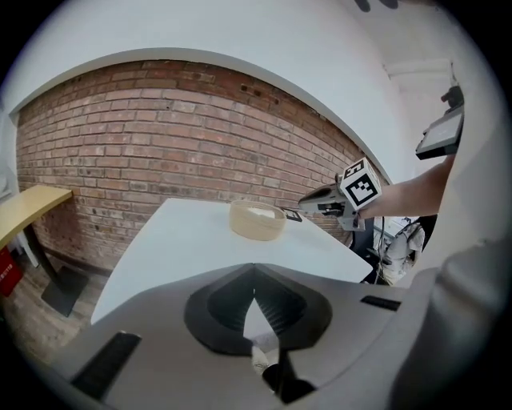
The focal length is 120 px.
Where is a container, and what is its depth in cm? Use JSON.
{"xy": [256, 223], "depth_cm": 38.3}
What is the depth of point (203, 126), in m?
0.493
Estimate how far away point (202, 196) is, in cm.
61.4
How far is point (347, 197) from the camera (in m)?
0.209
